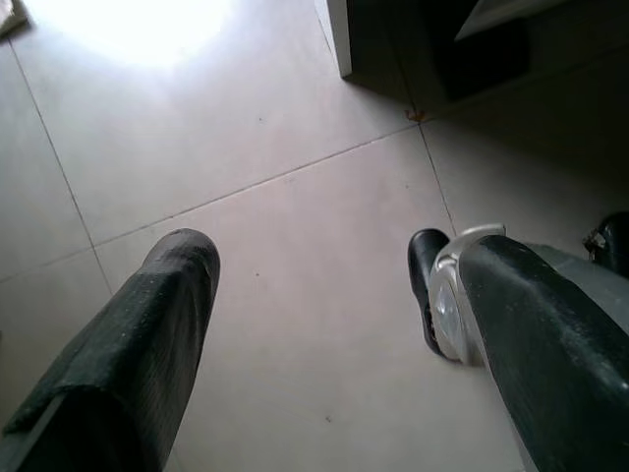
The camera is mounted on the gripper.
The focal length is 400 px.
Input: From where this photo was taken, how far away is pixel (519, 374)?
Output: About 0.077 m
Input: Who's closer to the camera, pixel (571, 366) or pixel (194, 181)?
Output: Pixel (571, 366)
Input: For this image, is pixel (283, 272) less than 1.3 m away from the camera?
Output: Yes
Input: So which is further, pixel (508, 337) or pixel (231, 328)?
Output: Pixel (231, 328)
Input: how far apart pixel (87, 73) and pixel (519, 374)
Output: About 0.761 m
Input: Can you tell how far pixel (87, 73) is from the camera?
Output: About 0.645 m
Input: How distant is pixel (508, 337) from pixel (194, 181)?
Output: About 0.624 m
